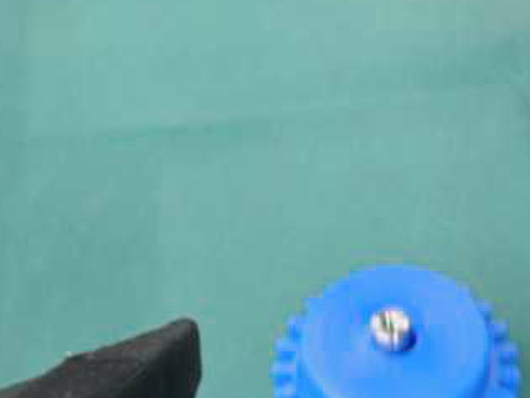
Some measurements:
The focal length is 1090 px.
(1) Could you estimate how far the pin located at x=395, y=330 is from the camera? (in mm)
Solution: about 331 millimetres
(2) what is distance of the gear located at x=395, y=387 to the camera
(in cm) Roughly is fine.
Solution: about 33 centimetres
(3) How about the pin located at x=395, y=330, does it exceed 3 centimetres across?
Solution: no
